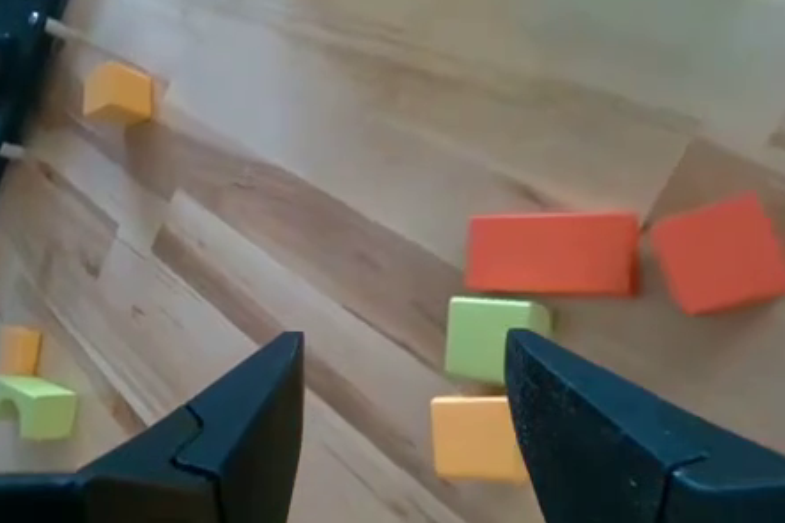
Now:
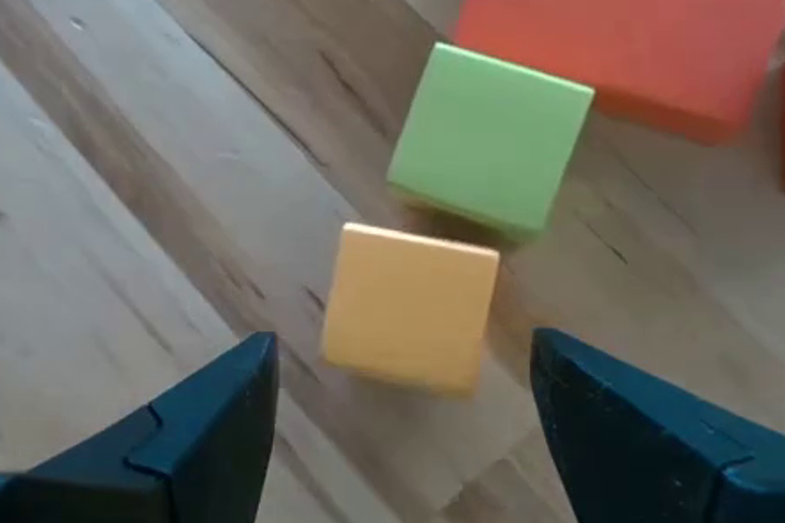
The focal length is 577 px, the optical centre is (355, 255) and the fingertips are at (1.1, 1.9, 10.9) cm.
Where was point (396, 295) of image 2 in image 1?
[465, 431]
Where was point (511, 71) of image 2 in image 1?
[486, 304]
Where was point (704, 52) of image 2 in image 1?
[594, 259]
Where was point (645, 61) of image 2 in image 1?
[566, 271]
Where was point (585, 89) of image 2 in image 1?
[524, 304]
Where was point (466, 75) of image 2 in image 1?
[467, 312]
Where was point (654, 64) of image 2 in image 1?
[570, 272]
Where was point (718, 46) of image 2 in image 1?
[601, 254]
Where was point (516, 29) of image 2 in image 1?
[495, 272]
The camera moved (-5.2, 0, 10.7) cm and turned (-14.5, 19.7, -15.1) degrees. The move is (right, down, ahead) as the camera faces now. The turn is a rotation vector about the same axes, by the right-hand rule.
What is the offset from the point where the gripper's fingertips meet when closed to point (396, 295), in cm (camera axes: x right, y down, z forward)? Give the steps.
Match in image 1: (465, 431)
Lens distortion: small
With the camera's turn undone = (465, 431) rotated by (14.5, -19.7, 15.1) degrees = (236, 276)
Parallax in x = 236 − 396 = -160 px
Pixels from centre = 236 − 355 = -119 px
Depth = (focal length × move right − pixels from centre × move ahead) ÷ parallax = (577 × (-5.2) − (-119) × 10.7) ÷ (-160) = (-3000.4 − (-1273.3)) ÷ (-160) = -1727.1 ÷ (-160) = 10.8 cm
Right of the camera = (x − centre x) × depth ÷ focal length = (396 − 355) × 10.8 ÷ 577 = 0.8 cm
Down from the camera = (y − centre y) × depth ÷ focal length = (295 − 255) × 10.8 ÷ 577 = 0.7 cm
From the fingertips = (right, down, depth) − fingertips = (0.8, 0.7, 10.8) − (1.1, 1.9, 10.9) = (-0.3, -1.2, -0.1) cm
Between the fingers? maybe
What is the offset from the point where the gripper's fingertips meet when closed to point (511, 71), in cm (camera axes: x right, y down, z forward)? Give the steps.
Match in image 1: (486, 304)
Lens distortion: small
With the camera's turn undone = (486, 304) rotated by (14.5, -19.7, 15.1) degrees = (289, 164)
Parallax in x = 289 − 511 = -222 px
Pixels from centre = 289 − 355 = -66 px
Depth = (focal length × move right − pixels from centre × move ahead) ÷ parallax = (577 × (-5.2) − (-66) × 10.7) ÷ (-222) = (-3000.4 − (-706.2)) ÷ (-222) = -2294.2 ÷ (-222) = 10.3 cm
Right of the camera = (x − centre x) × depth ÷ focal length = (511 − 355) × 10.3 ÷ 577 = 2.8 cm
Down from the camera = (y − centre y) × depth ÷ focal length = (71 − 255) × 10.3 ÷ 577 = -3.3 cm
From the fingertips = (right, down, depth) − fingertips = (2.8, -3.3, 10.3) − (1.1, 1.9, 10.9) = (1.7, -5.2, -0.6) cm
Between the fingers? no
